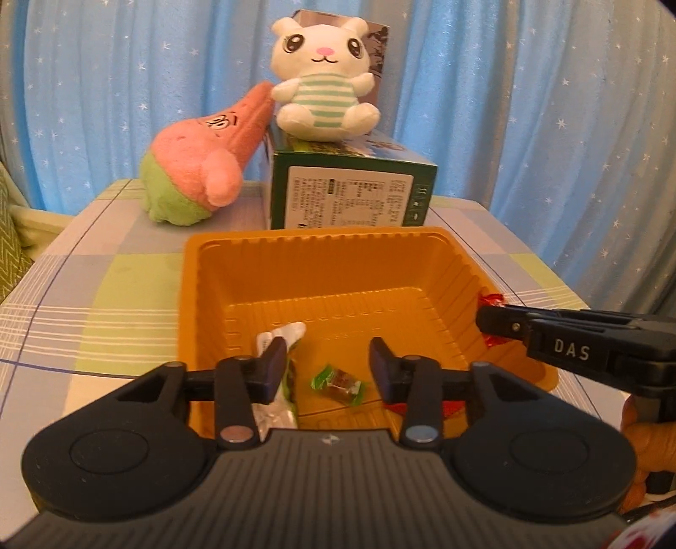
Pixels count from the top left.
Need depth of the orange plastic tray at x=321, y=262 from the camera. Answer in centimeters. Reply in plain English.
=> I'd say 30.1 cm.
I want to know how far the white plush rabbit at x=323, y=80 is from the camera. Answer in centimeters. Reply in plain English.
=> It's 31.3 cm away.
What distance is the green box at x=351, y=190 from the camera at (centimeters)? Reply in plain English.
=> It's about 35.7 cm away.
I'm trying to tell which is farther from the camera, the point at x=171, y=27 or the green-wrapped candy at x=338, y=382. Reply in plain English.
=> The point at x=171, y=27, it's more distant.
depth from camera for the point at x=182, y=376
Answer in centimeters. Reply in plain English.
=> Estimated at 8.5 cm.
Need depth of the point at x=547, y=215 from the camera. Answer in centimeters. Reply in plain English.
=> Somewhere near 68.8 cm.
